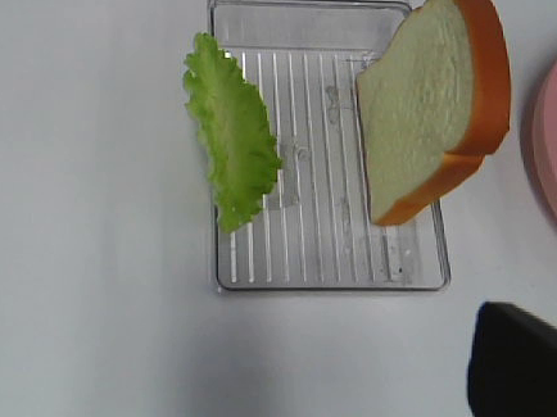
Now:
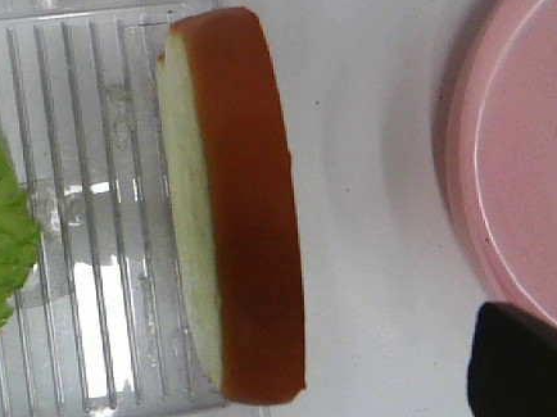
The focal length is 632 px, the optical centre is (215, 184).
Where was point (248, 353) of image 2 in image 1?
[486, 104]
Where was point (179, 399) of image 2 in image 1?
[363, 283]
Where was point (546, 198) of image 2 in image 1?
out of view
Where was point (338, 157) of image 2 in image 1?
hidden
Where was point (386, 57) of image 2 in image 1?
hidden
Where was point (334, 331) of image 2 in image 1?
[465, 253]
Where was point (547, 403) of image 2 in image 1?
on the gripper
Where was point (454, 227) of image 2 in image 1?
[540, 195]
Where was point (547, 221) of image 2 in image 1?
out of view
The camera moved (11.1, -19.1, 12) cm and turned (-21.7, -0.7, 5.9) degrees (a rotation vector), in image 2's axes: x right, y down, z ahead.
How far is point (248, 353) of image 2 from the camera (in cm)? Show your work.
Match in image 1: (486, 104)
Lens distortion: small
Without the rotation = (486, 104) rotated by (21.7, 0.7, -5.9) degrees = (510, -200)
Disparity in y = -200 − 353 = -553 px
Pixels from centre = -200 − 184 = -384 px
Depth = (focal length × move down − pixels from centre × move ahead) ÷ disparity = (632 × (-19.1) − (-384) × 12) ÷ (-553) = (-12071.2 − (-4608)) ÷ (-553) = -7463.2 ÷ (-553) = 13.5 cm
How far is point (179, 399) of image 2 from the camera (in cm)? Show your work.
Match in image 1: (363, 283)
Lens distortion: small
Without the rotation = (363, 283) rotated by (21.7, 0.7, -5.9) degrees = (371, 24)
Disparity in y = 24 − 399 = -375 px
Pixels from centre = 24 − 184 = -160 px
Depth = (focal length × move down − pixels from centre × move ahead) ÷ disparity = (632 × (-19.1) − (-160) × 12) ÷ (-375) = (-12071.2 − (-1920)) ÷ (-375) = -10151.2 ÷ (-375) = 27.1 cm
